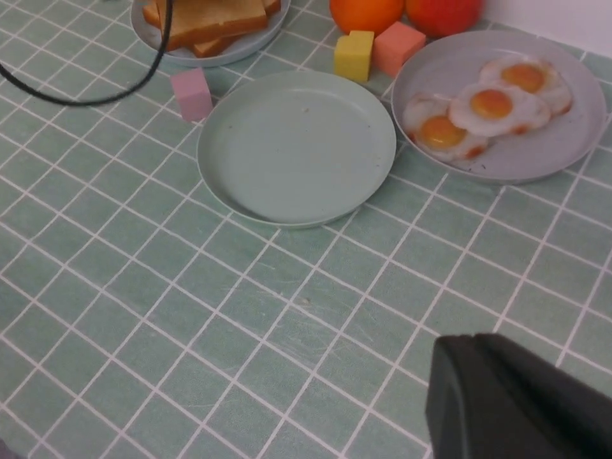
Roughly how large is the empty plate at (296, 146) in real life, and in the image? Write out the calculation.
True span: about 18.7 cm
Opposite edges: (200, 130), (392, 164)
Apparent span = sqrt((392 - 200)^2 + (164 - 130)^2) = 195 px
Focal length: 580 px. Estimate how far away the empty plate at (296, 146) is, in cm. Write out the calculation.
Distance = focal length * true span / apparent span = 580 * 18.7 / 195 = 55.6 cm
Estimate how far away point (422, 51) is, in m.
0.581
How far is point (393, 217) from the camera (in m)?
0.510
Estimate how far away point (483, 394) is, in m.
0.091
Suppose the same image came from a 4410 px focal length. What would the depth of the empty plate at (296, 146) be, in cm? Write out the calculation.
Distance = focal length * true span / apparent span = 4410 * 18.7 / 195 = 422.9 cm
